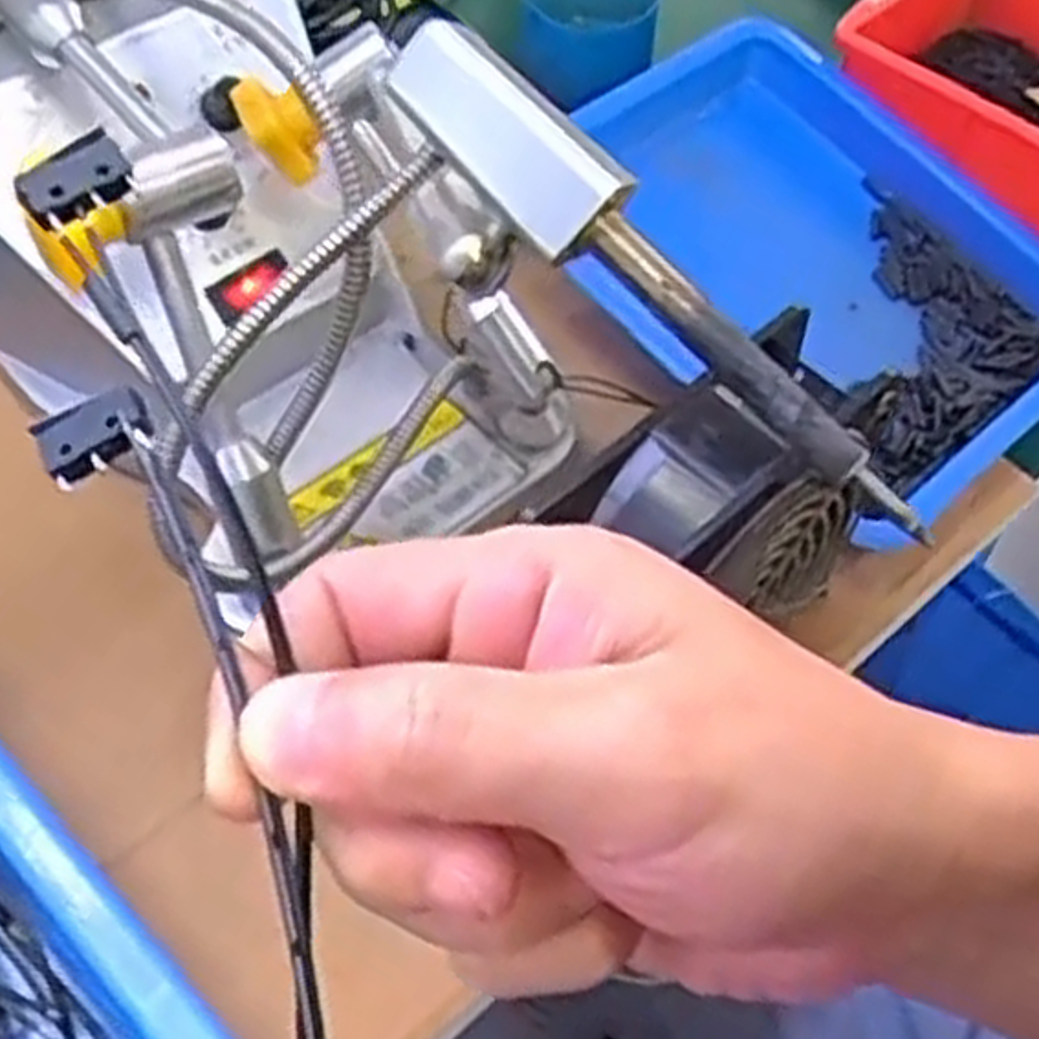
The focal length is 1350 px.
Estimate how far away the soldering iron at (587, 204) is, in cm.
34.8
